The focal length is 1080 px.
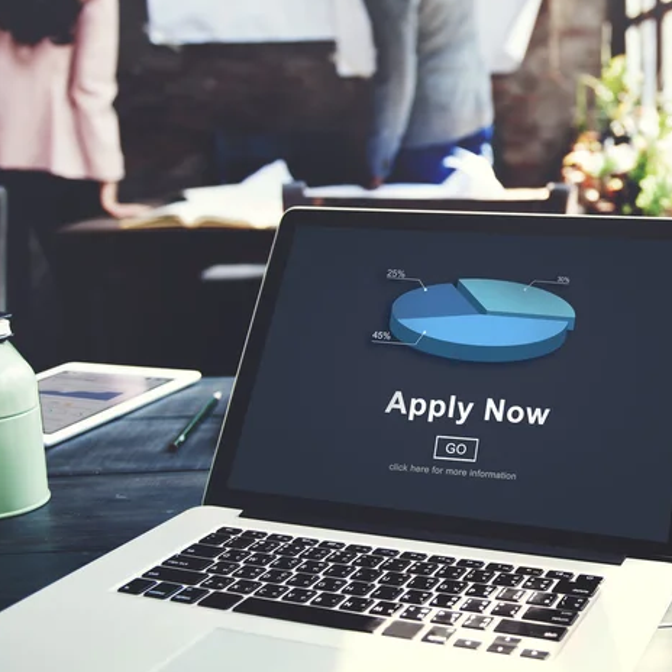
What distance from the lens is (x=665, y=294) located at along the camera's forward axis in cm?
77

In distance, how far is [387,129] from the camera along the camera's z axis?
4.65 m

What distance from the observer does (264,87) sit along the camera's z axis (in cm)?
473

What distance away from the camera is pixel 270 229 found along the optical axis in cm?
312

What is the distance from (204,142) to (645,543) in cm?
426

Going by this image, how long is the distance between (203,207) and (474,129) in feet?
3.97

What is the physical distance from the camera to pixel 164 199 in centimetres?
477

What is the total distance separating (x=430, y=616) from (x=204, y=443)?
19.5 inches

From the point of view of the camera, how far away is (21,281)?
4.69m

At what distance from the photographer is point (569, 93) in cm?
471

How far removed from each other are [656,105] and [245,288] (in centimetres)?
149

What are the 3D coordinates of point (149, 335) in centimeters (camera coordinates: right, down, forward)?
(-63, 0, 365)

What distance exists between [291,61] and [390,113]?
0.50 meters

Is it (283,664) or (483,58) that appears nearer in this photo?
(283,664)

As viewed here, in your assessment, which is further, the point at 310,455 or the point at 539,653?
the point at 310,455

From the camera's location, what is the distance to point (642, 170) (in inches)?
114

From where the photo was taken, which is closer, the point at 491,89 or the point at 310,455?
the point at 310,455

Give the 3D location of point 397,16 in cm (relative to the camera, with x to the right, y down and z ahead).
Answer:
(26, -136, 461)

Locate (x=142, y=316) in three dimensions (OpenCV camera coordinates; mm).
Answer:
(-639, -65, 3566)

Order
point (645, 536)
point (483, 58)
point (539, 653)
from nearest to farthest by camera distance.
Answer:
point (539, 653) → point (645, 536) → point (483, 58)

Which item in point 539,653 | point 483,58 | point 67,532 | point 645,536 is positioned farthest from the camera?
point 483,58

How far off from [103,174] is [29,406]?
4027mm

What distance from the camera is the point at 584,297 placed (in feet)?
2.61
